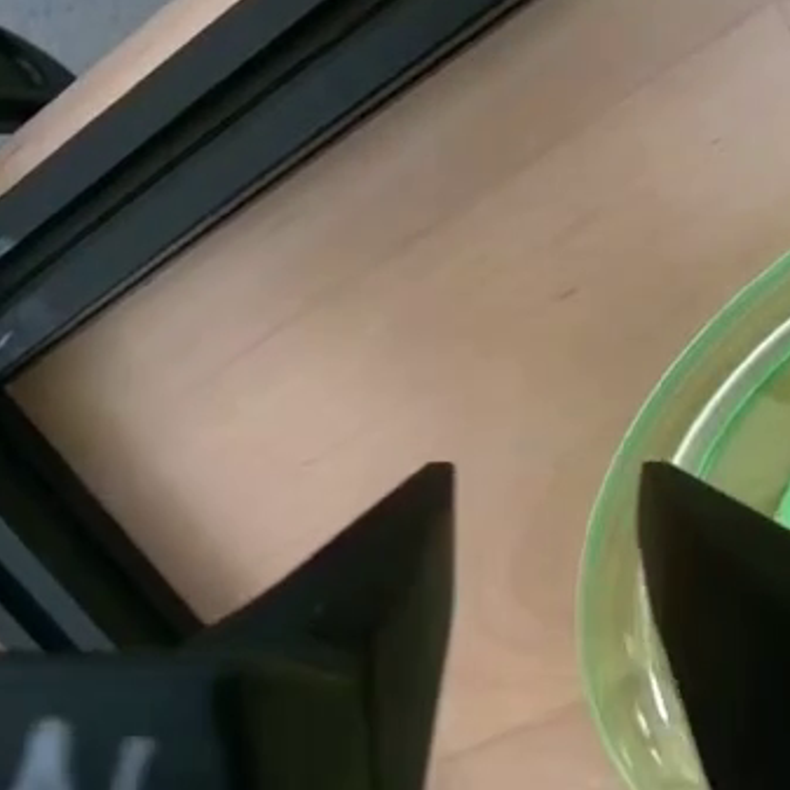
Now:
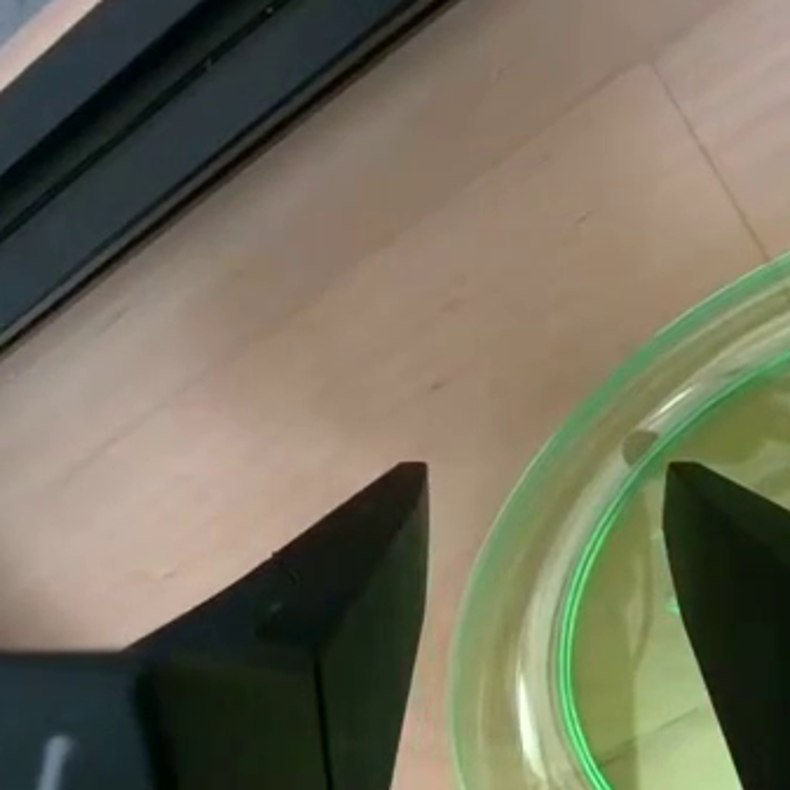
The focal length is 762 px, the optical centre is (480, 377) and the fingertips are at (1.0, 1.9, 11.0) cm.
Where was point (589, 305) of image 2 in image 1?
[710, 228]
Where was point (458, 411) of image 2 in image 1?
[590, 318]
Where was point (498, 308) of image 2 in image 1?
[629, 226]
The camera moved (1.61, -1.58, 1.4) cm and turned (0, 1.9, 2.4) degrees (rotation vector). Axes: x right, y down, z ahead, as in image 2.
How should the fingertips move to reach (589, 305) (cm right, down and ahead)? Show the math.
Match in image 1: (710, 228)
Lens distortion: small
Without the rotation = (710, 228) rotated by (0, -1.9, -2.4) degrees = (676, 220)
Shift in x = 676 − 589 = 87 px
Pixels from centre = 676 − 480 = 196 px
Depth = (focal length × move right − pixels from centre × move ahead) ÷ shift = (762 × 1.61 − 196 × 1.4) ÷ 87 = (1226.82 − 274.4) ÷ 87 = 952.42 ÷ 87 = 10.9 cm
Right of the camera = (x − centre x) × depth ÷ focal length = (589 − 480) × 10.9 ÷ 762 = 1.6 cm
Down from the camera = (y − centre y) × depth ÷ focal length = (305 − 377) × 10.9 ÷ 762 = -1.0 cm
From the fingertips = (right, down, depth) − fingertips = (1.6, -1.0, 10.9) − (1.0, 1.9, 11.0) = (0.6, -2.9, -0.1) cm
Would the fingertips close on that exact spot? no
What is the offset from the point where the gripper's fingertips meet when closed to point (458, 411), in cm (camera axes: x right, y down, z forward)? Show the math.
Match in image 1: (590, 318)
Lens distortion: small
Without the rotation = (590, 318) rotated by (0, -1.9, -2.4) degrees = (562, 314)
Shift in x = 562 − 458 = 104 px
Pixels from centre = 562 − 480 = 82 px
Depth = (focal length × move right − pixels from centre × move ahead) ÷ shift = (762 × 1.61 − 82 × 1.4) ÷ 104 = (1226.82 − 114.8) ÷ 104 = 1112.02 ÷ 104 = 10.7 cm
Right of the camera = (x − centre x) × depth ÷ focal length = (458 − 480) × 10.7 ÷ 762 = -0.3 cm
Down from the camera = (y − centre y) × depth ÷ focal length = (411 − 377) × 10.7 ÷ 762 = 0.5 cm
From the fingertips = (right, down, depth) − fingertips = (-0.3, 0.5, 10.7) − (1.0, 1.9, 11.0) = (-1.3, -1.4, -0.3) cm
Would the fingertips close on that exact spot? maybe
